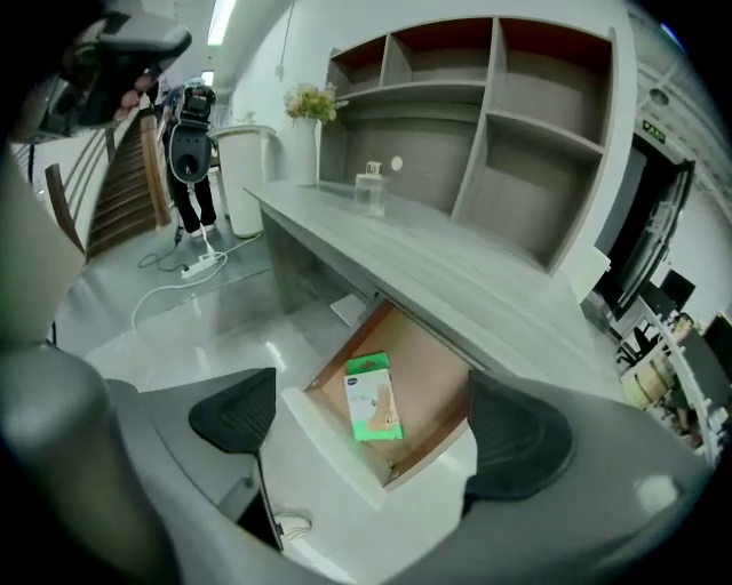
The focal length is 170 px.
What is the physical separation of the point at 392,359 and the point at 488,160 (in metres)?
0.53

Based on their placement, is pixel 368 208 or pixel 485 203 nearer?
pixel 368 208

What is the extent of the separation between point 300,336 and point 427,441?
33.21 inches

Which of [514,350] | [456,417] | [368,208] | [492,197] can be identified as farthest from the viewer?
[492,197]

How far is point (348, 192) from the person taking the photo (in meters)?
0.50

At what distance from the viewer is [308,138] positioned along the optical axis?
1.463 ft

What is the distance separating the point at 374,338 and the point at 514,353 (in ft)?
0.63

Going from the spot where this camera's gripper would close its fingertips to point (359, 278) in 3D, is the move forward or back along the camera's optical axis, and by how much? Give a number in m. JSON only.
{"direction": "forward", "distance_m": 0.089}

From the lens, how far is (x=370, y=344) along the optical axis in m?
0.27

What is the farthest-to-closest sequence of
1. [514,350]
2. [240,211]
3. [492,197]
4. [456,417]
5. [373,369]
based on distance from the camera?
[240,211], [492,197], [373,369], [456,417], [514,350]

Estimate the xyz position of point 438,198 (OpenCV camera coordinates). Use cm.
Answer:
(22.2, -28.8, 48.4)

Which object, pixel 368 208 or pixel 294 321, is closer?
pixel 368 208

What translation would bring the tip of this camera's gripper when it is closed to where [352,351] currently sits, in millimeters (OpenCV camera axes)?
(-17, 46, 157)

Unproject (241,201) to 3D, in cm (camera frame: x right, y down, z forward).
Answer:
(-84.9, -59.1, 93.4)

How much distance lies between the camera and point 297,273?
859 mm

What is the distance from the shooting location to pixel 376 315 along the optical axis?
9.69 inches

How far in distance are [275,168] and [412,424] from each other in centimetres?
186.5

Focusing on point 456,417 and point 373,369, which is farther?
point 373,369

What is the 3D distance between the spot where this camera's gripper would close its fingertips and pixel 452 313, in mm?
90

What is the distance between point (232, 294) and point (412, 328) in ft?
3.21

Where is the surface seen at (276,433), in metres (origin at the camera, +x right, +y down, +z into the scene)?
(-0.365, 0.576, 0.518)

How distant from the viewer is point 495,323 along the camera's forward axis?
0.435ft

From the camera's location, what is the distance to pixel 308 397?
228 mm

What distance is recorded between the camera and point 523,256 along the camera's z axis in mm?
301

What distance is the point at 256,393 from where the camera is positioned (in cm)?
5.8

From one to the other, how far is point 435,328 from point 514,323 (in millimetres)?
81

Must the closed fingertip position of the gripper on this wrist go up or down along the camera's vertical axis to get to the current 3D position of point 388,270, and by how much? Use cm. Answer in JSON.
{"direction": "up", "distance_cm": 7.3}
